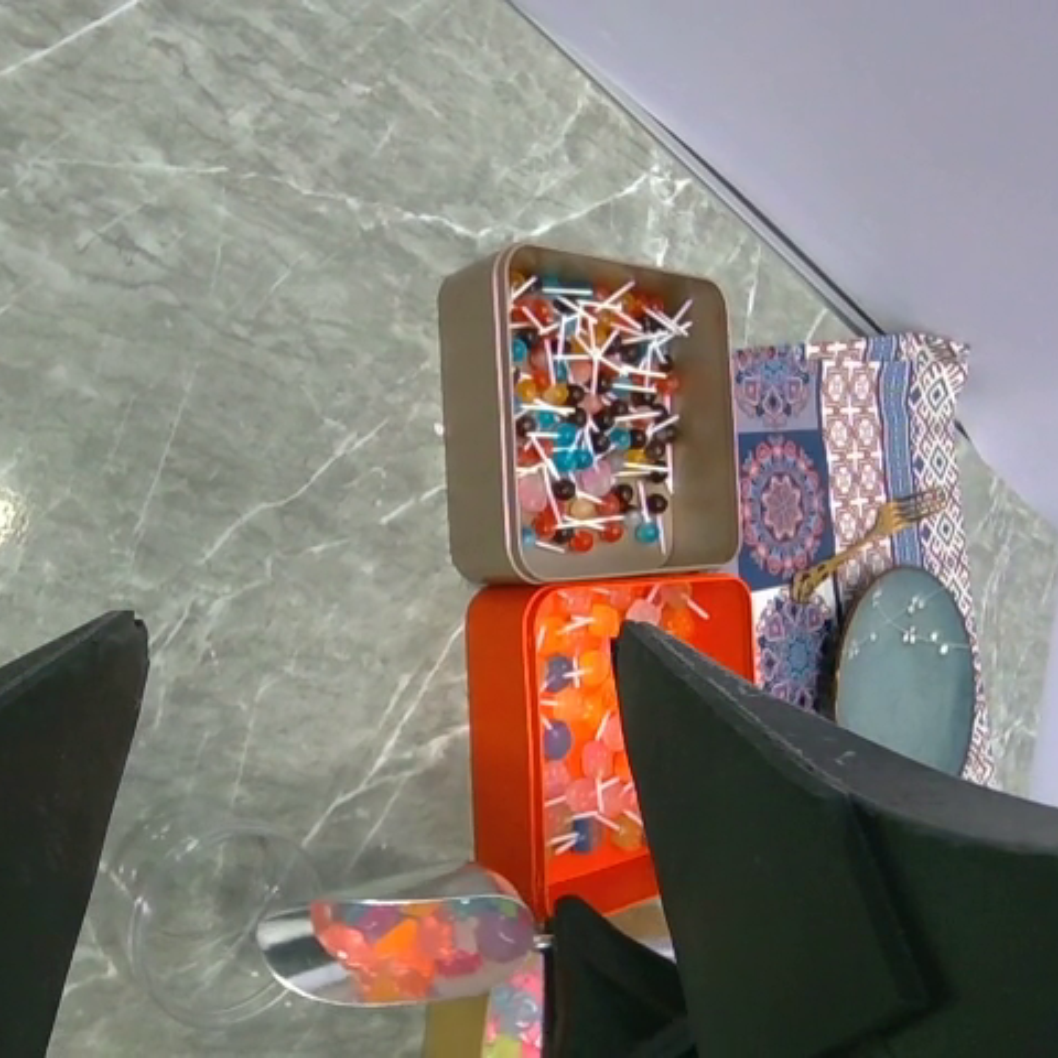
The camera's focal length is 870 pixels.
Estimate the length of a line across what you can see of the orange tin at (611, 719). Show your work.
Real size ≈ 19.2 cm
Endpoints: (606, 580), (620, 908)
Size in the image = √((620 − 606)² + (908 − 580)²) = 328 px
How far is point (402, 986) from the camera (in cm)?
35.0
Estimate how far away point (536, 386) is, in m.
0.520
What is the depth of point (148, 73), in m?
0.412
